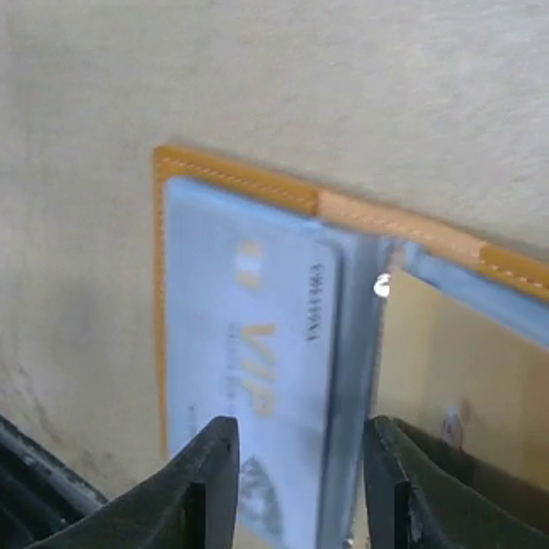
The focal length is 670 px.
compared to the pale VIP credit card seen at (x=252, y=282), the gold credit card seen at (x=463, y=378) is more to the right in this shot.
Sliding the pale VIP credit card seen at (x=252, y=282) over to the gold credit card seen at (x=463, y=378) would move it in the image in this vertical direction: down.
